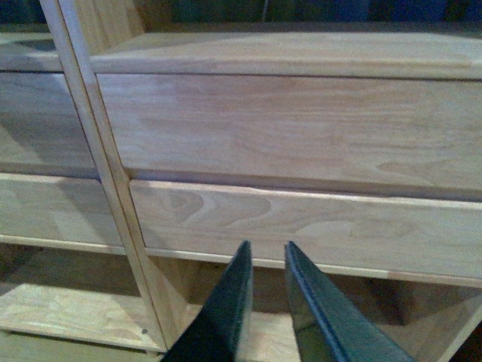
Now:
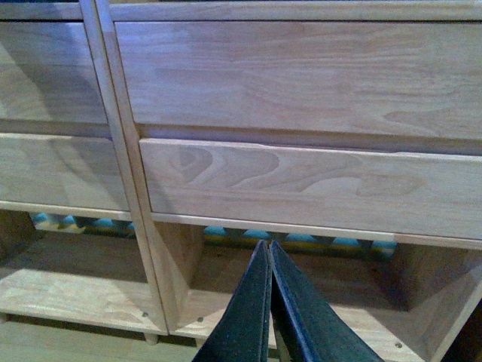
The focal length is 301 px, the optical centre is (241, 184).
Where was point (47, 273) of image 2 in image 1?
[47, 288]
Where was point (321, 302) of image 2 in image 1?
on the gripper
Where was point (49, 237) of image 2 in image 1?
[48, 250]
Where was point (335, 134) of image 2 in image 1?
[328, 181]
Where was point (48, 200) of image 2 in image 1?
[41, 234]
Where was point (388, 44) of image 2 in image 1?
[382, 100]
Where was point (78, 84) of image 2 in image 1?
[63, 132]
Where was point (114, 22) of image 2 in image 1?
[96, 74]
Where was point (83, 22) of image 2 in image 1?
[63, 73]
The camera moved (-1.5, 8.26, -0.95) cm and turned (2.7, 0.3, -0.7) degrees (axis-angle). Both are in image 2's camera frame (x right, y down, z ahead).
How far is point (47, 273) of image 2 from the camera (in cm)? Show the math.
Match in image 1: (47, 288)
Lens distortion: small
Corrected for the turn = (47, 288) rotated by (-2.7, -0.3, 0.7) degrees = (40, 302)
Disparity in y = 302 - 273 = 29 px
Pixels from centre = 302 - 184 = 118 px
Depth = (focal length * move down - pixels from centre * move ahead) / disparity = (301 * 8.26 - 118 * (-0.95)) / 29 = (2486.26 - (-112.1)) / 29 = 2598.36 / 29 = 89.6 cm
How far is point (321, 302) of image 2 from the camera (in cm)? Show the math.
Match in image 1: it moves with the camera, so can't triangulate
Depth by eye ≈ 7.1 cm
